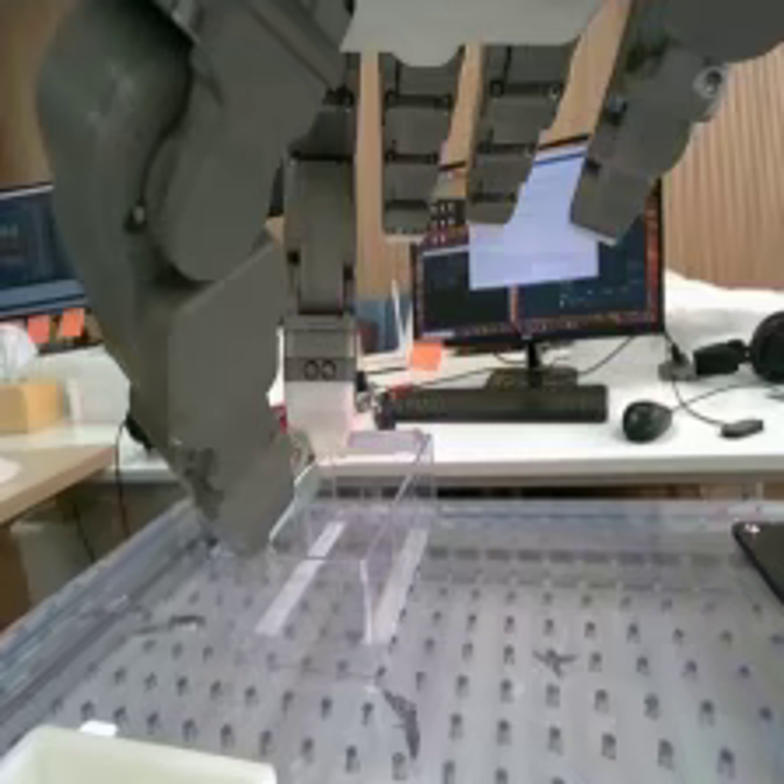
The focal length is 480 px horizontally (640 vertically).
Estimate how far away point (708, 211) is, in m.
2.20
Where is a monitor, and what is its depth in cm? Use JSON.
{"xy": [537, 274], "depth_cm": 104.8}
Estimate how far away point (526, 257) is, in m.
1.05
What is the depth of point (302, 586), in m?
0.29
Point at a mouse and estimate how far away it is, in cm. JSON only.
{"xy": [642, 421], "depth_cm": 73.4}
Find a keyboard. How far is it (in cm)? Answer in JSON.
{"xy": [554, 404], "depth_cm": 89.3}
